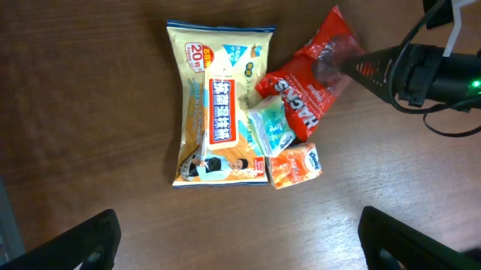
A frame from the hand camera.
Input: Suppose the orange-and-white packet located at (294,168) and the yellow packet located at (219,52) swapped positions. From the camera's view, which side of the yellow packet located at (219,52) would the orange-and-white packet located at (294,168) sit on, left or right?
Output: Left.
Input: In top-left-origin pixel coordinates, would checking whether the y of the orange-and-white packet located at (294,168) is below the y of the yellow packet located at (219,52) numerically return true?
Output: No.
Input: Turn the image a quarter turn counterclockwise. Which of the yellow packet located at (219,52) or the green packet located at (274,133) would then be further left?
Output: The yellow packet.
